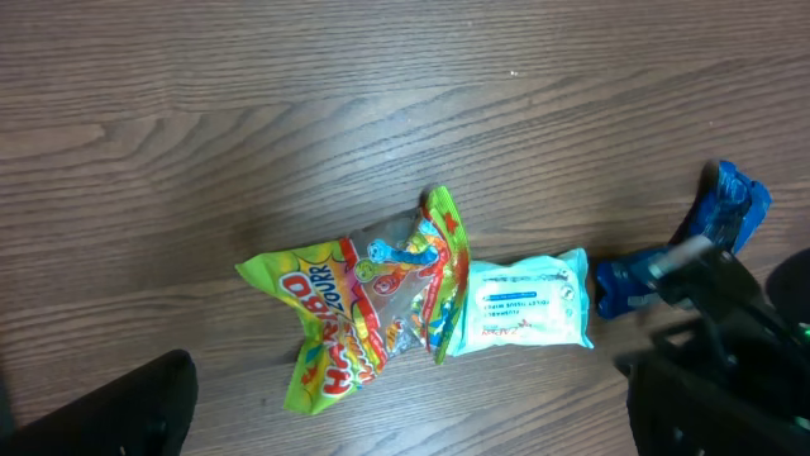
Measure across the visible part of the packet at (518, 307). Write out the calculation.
True size ~ 6.5 cm
Opposite edges: (516, 263), (520, 343)
Apparent size = sqrt((520 - 516)**2 + (343 - 263)**2) = 80 px
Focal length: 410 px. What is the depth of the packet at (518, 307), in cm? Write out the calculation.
Depth = focal length * true size / apparent size = 410 * 6.5 / 80 = 33.3 cm
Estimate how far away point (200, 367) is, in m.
0.32
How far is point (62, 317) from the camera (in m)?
0.30
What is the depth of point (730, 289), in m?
0.27
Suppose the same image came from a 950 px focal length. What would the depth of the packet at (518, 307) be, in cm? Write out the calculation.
Depth = focal length * true size / apparent size = 950 * 6.5 / 80 = 77.2 cm
